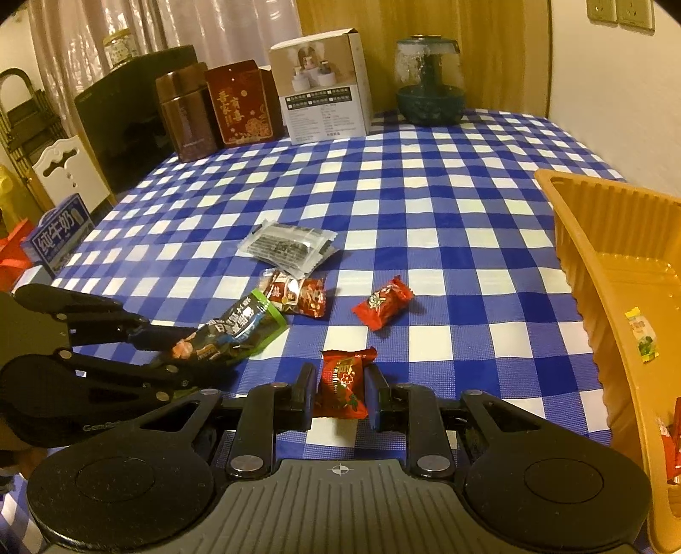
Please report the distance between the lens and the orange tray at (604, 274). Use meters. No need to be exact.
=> 0.13 m.
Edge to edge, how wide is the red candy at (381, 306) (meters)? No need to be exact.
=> 0.02 m.
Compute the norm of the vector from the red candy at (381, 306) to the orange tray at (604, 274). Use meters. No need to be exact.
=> 0.14 m.
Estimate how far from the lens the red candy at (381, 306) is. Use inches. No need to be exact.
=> 8 in.
